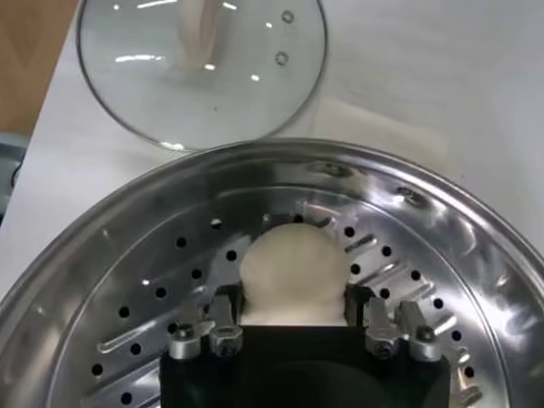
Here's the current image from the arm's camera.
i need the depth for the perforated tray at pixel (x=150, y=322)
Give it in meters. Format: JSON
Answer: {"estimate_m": 0.231}
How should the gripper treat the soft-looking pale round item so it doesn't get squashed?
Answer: Close the jaws gently on its sides and lift it slowly with light pressure.
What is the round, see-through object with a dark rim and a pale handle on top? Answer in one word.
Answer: Lid
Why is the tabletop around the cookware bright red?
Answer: It isn't red; the tabletop surface is white.
